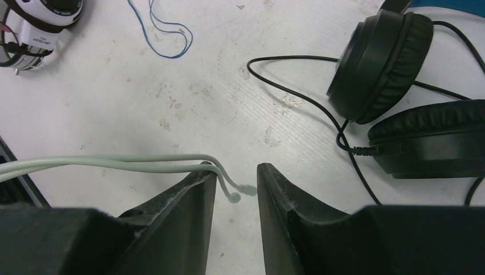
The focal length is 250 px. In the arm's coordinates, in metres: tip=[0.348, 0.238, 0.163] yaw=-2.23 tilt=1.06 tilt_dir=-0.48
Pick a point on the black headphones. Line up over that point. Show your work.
Black headphones: at (426, 143)
Where the gripper would land: (277, 172)
Gap right in the picture ≈ 0.123 m
Gap up in the picture ≈ 0.018 m
Picture right, in the arm's axes = (cos(yaw), sin(yaw)) = (cos(-2.23), sin(-2.23)) = (-0.612, -0.790)
Picture up, in the arm's axes = (-sin(yaw), cos(yaw)) = (0.790, -0.612)
Move = gap right × picture right + gap up × picture up = 0.123 × (-0.612, -0.790) + 0.018 × (0.790, -0.612) = (-0.061, -0.108) m
Goal = tip + move = (0.348, 0.238) + (-0.061, -0.108) = (0.287, 0.130) m
Distance to move = √((-0.061)² + (-0.108)²) = 0.124 m
Lined up before moving (within 0.02 m)? 0.124 ≥ 0.02, so no
